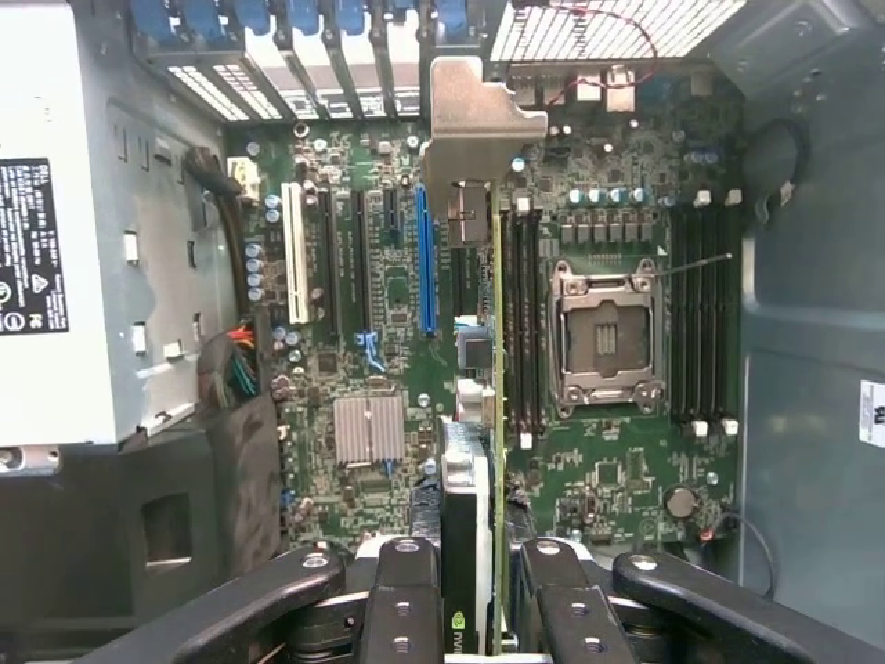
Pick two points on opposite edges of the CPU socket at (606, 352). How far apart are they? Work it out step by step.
True span ~ 8.4 cm
Edges: (603, 274), (608, 402)
Span in pixels = sqrt((608 - 603)**2 + (402 - 274)**2) = 128 px
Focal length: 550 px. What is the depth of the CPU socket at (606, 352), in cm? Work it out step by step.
Distance = focal length * true span / span in pixels = 550 * 8.4 / 128 = 36.1 cm
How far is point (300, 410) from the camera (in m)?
0.356
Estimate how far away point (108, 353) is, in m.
0.208
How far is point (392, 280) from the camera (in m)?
0.350
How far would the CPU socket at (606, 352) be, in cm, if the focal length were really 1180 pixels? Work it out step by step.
Distance = focal length * true span / span in pixels = 1180 * 8.4 / 128 = 77.4 cm
